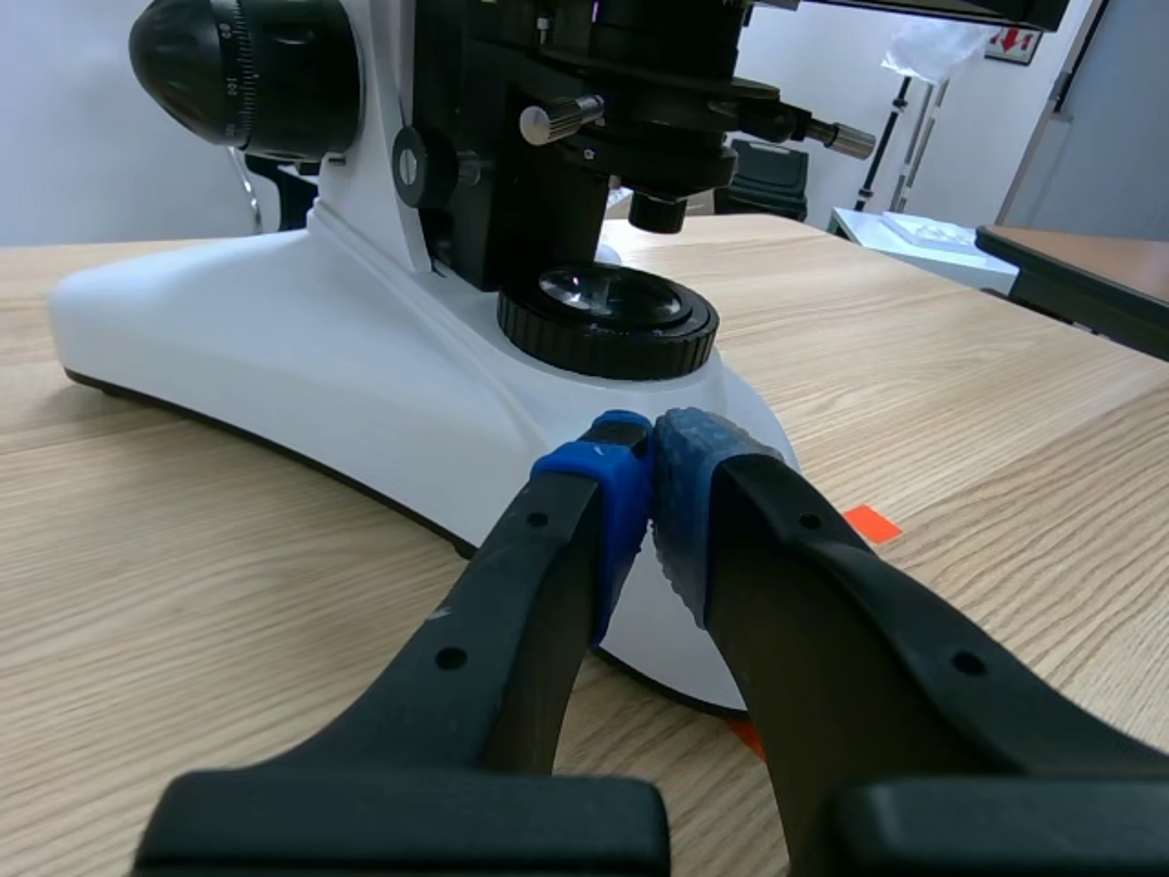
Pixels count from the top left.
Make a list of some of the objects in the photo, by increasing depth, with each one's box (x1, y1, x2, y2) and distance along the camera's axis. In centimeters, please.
1. brown table: [0, 217, 1169, 877], 19.9 cm
2. white microscope: [51, 0, 873, 711], 21.1 cm
3. orange tape: [842, 504, 902, 544], 28.4 cm
4. brown table: [977, 227, 1169, 360], 73.2 cm
5. black chair: [245, 155, 320, 232], 110.0 cm

